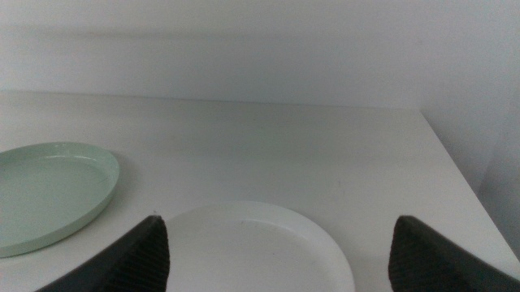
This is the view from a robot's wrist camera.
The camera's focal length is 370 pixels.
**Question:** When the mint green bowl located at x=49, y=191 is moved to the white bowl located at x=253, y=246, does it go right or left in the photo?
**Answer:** Right

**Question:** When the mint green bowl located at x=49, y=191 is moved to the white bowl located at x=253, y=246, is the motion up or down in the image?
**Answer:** Down

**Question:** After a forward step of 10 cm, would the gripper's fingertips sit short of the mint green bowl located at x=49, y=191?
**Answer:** Yes

